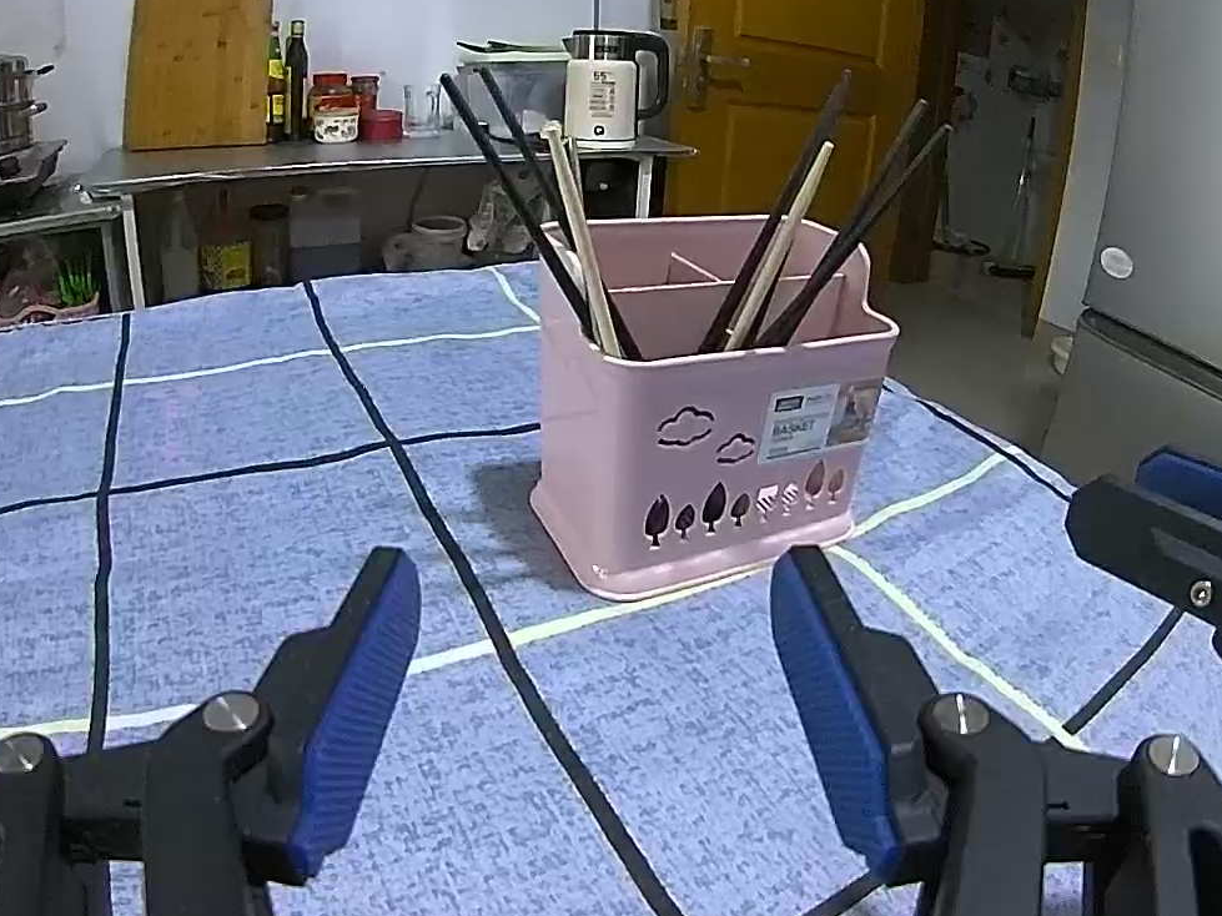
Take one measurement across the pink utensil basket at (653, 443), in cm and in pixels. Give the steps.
True size: about 17.6 cm
Opposite edges: (707, 580), (723, 217)
Size in pixels = sqrt((723 - 707)^2 + (580 - 217)^2) = 363 px
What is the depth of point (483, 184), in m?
1.72
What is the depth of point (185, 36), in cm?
134.5
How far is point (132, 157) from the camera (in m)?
1.30
